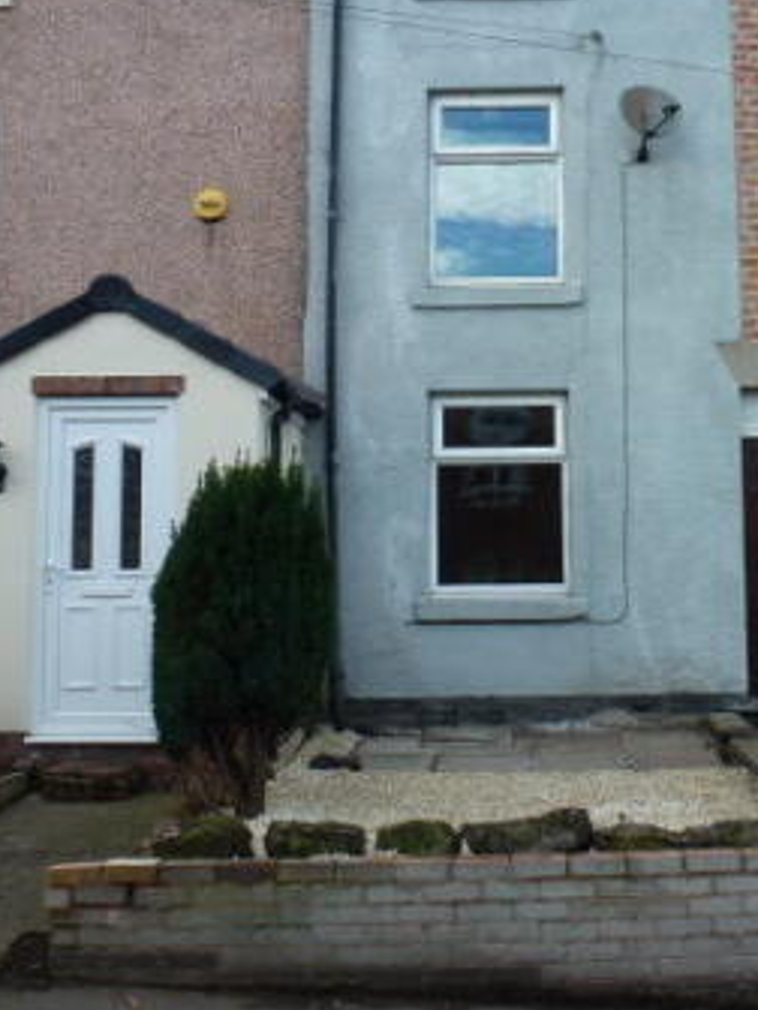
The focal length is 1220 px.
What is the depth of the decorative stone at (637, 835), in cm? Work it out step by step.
Edges: (594, 837), (678, 837)
Physical size ≈ 33.9 cm
Size in the image = 678 - 594 = 84 px
Distance = focal length * physical size / size in the image = 1220 * 33.9 / 84 = 492.4 cm
